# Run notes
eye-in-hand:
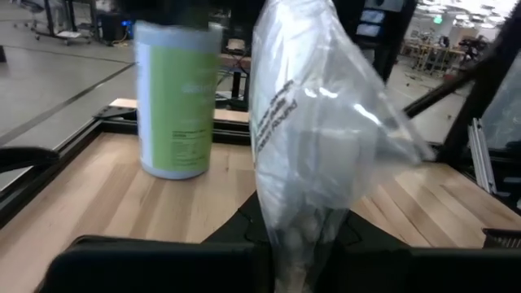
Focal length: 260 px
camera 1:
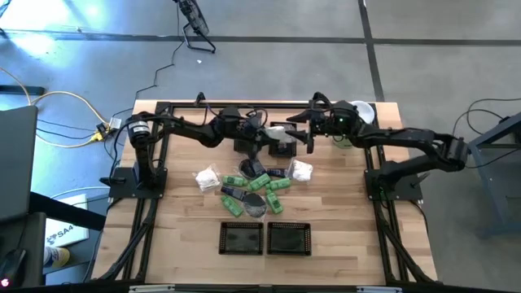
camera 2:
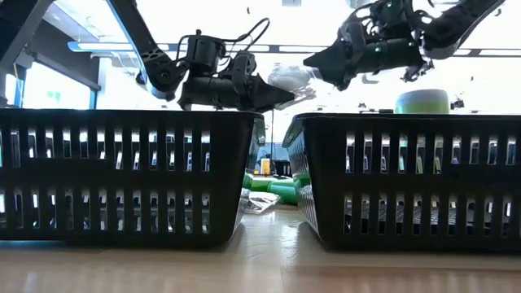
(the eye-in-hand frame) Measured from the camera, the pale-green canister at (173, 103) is 33.9 cm away.
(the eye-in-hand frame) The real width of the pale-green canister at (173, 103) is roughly 10.2 cm.
